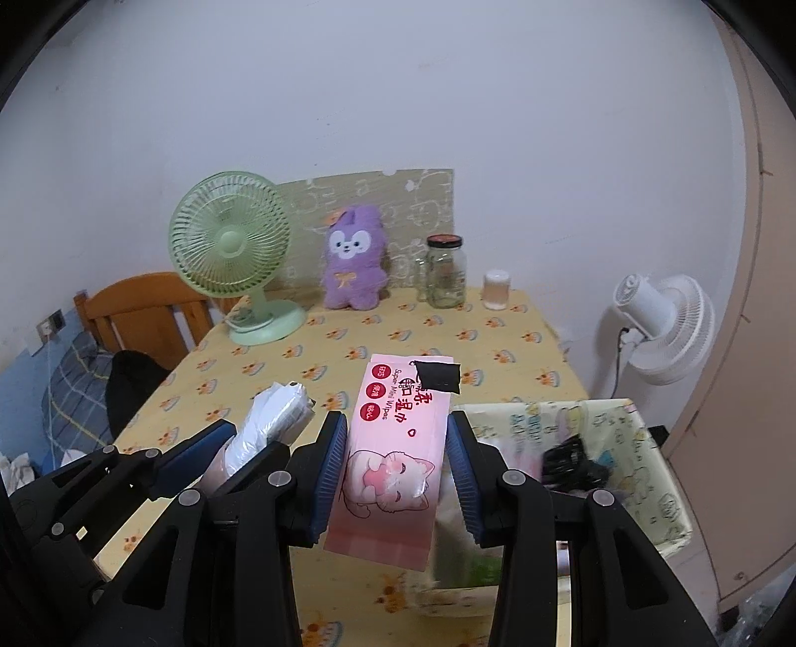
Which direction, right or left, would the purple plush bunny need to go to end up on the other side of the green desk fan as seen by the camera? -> Left.
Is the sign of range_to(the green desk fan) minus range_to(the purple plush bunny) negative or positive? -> Negative.
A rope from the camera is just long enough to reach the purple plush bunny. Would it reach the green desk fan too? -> Yes.
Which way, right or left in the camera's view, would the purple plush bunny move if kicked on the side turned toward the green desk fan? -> Right.
